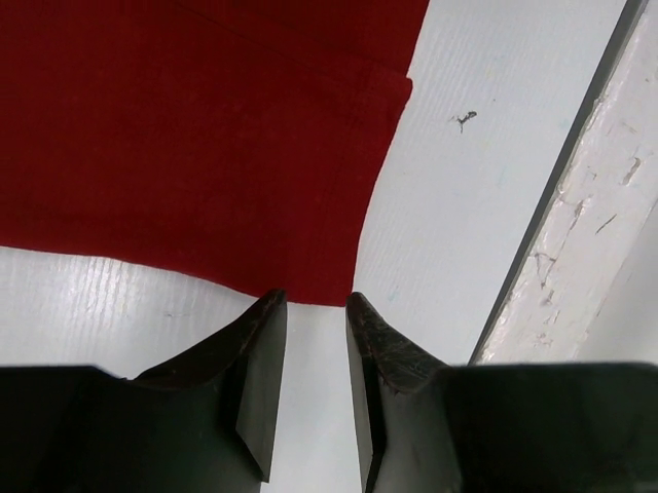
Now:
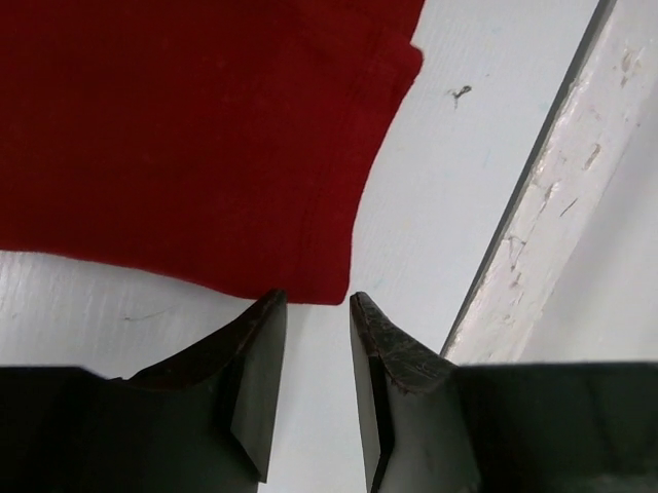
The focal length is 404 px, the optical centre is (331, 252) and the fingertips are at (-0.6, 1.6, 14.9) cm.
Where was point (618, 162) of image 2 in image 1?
out of view
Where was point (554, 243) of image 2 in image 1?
[592, 261]
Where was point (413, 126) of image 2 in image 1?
[417, 151]
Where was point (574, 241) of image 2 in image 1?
[619, 259]
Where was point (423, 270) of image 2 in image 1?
[440, 284]
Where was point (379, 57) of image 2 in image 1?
[371, 89]
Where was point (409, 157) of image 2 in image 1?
[416, 179]
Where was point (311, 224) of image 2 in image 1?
[319, 239]
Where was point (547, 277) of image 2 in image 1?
[588, 296]
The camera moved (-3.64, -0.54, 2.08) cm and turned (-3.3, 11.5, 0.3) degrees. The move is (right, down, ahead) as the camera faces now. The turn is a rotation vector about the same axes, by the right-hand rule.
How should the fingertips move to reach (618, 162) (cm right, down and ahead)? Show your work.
In image 1: out of view, so can't triangulate
Estimated depth ≈ 28.7 cm
Right of the camera ≈ 20.7 cm
Down from the camera ≈ -6.5 cm
From the fingertips = (right, down, depth) - fingertips = (20.7, -6.5, 28.7) - (-0.6, 1.6, 14.9) = (21.3, -8.1, 13.8) cm
If I closed now, would that point be between the fingertips? no
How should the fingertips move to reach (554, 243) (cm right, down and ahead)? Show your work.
In image 1: (592, 261)
Lens distortion: small
Corrected for the turn = (592, 261) rotated by (3.3, -11.5, -0.3) degrees = (489, 237)
Shift in x = 489 - 554 = -65 px
Pixels from centre = 489 - 331 = 158 px
Depth = (focal length × move right - pixels from centre × move ahead) / shift = (404 × (-3.64) - 158 × 2.08) / (-65) = (-1470.56 - 328.64) / (-65) = -1799.2 / (-65) = 27.7 cm
Right of the camera ≈ 15.5 cm
Down from the camera ≈ -0.6 cm
From the fingertips = (right, down, depth) - fingertips = (15.5, -0.6, 27.7) - (-0.6, 1.6, 14.9) = (16.1, -2.2, 12.8) cm
If I closed now, would that point be between the fingertips? no
